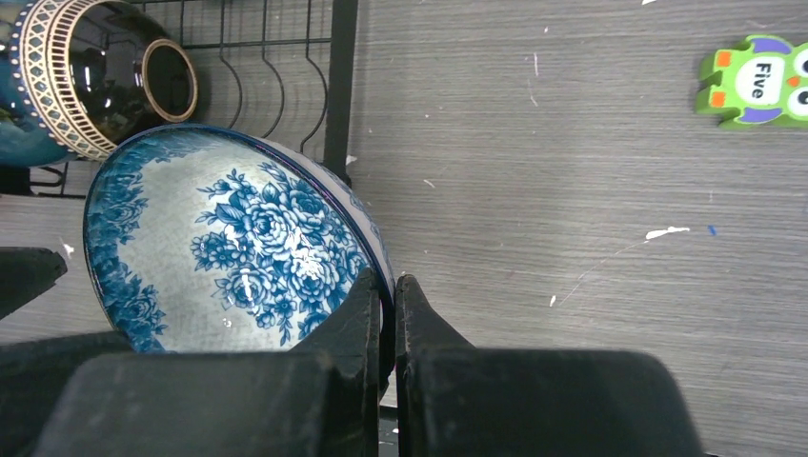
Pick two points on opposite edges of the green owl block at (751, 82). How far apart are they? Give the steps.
Physical span ~ 5.5 cm
Endpoints: (751, 35), (751, 125)
Apparent span = 125 - 35 = 90 px
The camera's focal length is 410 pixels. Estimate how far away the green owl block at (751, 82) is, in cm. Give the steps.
Depth = focal length * physical span / apparent span = 410 * 5.5 / 90 = 25.1 cm
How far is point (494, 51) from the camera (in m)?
0.30
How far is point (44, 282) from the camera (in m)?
0.16
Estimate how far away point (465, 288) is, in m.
0.31
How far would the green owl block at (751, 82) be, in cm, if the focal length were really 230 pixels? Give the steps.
Depth = focal length * physical span / apparent span = 230 * 5.5 / 90 = 14.1 cm
